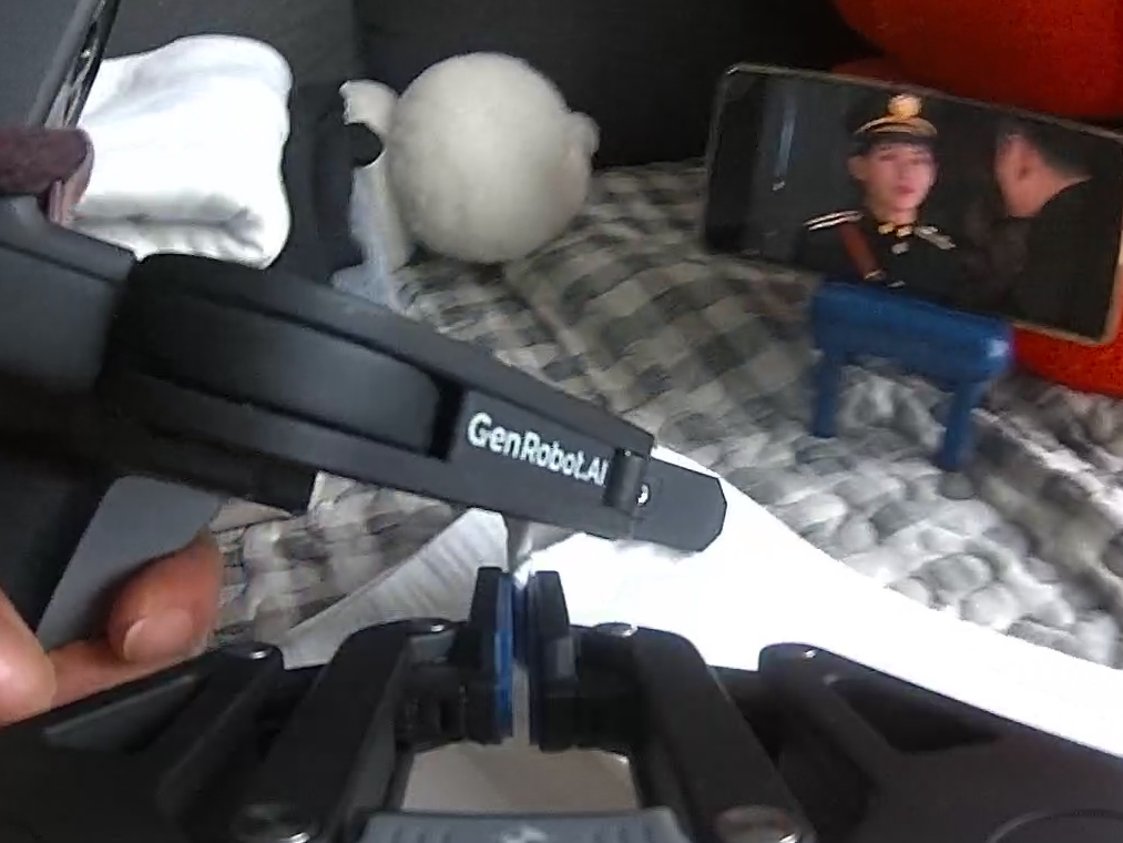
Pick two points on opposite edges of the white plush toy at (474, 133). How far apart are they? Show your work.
Actual span ≈ 10.6 cm
Edges: (456, 56), (506, 260)
Span in pixels = √((506 − 456)² + (260 − 56)²) = 210 px
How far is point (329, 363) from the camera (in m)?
0.084
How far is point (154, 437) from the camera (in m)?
0.106
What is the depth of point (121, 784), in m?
0.056
